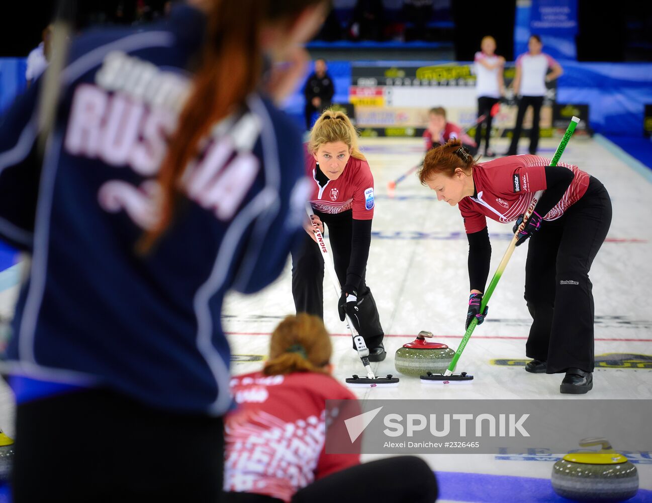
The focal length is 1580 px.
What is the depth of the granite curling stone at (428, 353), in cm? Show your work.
Edges: (395, 354), (454, 353)
Physical size ≈ 28.8 cm
Size in pixels = sqrt((454 - 395)^2 + (354 - 353)^2) = 59 px
Depth = focal length * physical size / size in pixels = 1580 * 28.8 / 59 = 771.3 cm
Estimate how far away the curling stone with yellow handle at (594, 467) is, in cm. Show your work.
Edges: (551, 473), (638, 473)
Physical size ≈ 28.2 cm
Size in pixels = 638 - 551 = 87 px
Depth = focal length * physical size / size in pixels = 1580 * 28.2 / 87 = 512.1 cm
